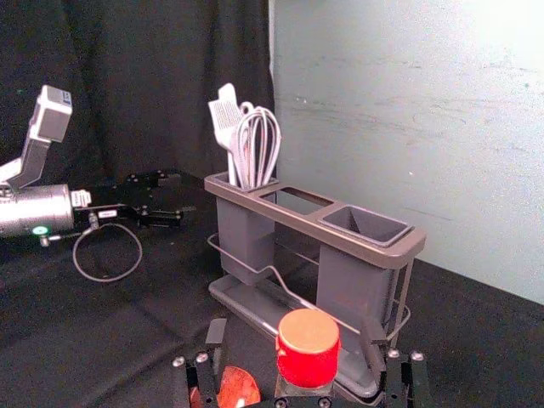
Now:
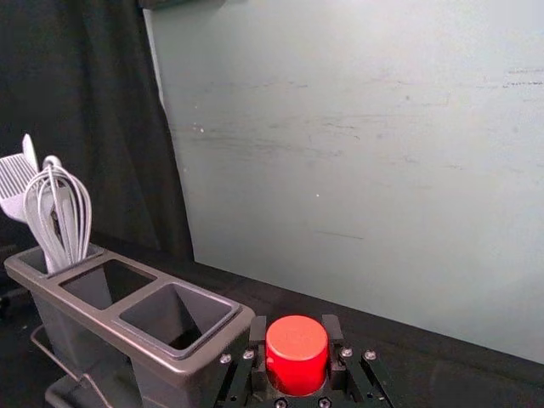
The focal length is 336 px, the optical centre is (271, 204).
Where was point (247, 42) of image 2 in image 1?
[366, 21]
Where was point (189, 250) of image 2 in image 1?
hidden
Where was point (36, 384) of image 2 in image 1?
[194, 282]
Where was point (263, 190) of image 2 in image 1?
[356, 163]
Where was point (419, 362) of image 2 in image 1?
[517, 319]
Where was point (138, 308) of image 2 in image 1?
[329, 218]
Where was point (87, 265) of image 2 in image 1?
[271, 188]
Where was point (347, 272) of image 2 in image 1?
[427, 249]
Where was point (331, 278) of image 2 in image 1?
hidden
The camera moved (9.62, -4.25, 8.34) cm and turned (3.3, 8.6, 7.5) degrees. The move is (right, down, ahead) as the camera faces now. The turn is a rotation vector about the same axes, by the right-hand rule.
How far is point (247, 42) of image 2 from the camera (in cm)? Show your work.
Same point in image 1: (366, 21)
Lens distortion: small
With the camera's turn undone = (366, 21) rotated by (-3.3, -8.6, -7.5) degrees = (290, 42)
Parallax in x = 290 − 247 = 43 px
Pixels from centre = 290 − 271 = 19 px
Depth = (focal length × move right − pixels from centre × move ahead) ÷ parallax = (336 × 9.62 − 19 × 8.34) ÷ 43 = (3232.32 − 158.46) ÷ 43 = 3073.86 ÷ 43 = 71.5 cm
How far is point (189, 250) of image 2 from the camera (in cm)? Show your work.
Same point in image 1: hidden, so can't triangulate
Depth by eye ≈ 103.3 cm
